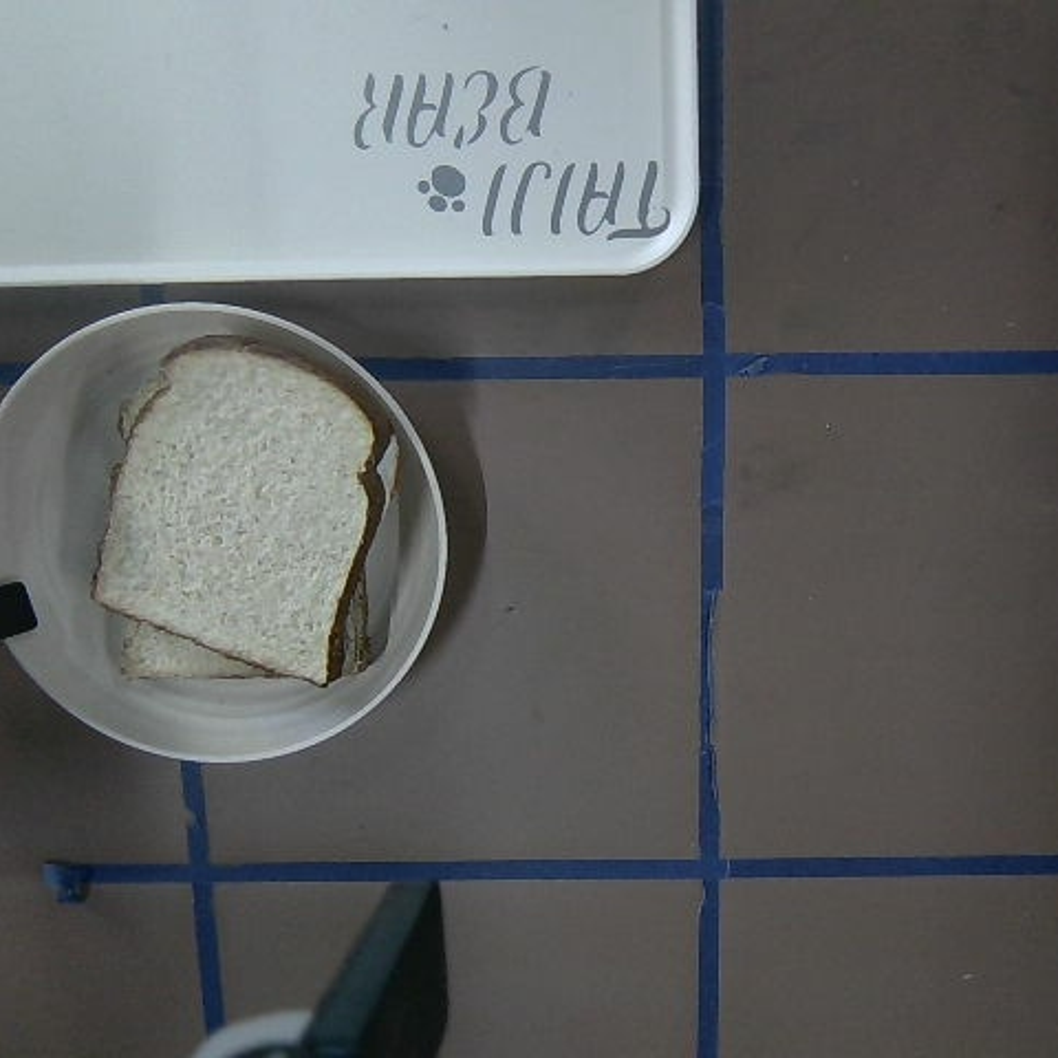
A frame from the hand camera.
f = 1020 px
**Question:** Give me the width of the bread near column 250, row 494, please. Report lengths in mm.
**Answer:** 113 mm

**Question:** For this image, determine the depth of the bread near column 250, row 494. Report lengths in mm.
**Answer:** Maybe 428 mm.

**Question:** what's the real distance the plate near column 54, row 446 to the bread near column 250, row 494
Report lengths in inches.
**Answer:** Estimated: 3.9 in.

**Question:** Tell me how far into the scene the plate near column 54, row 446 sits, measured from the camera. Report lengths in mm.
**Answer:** 446 mm from the camera.

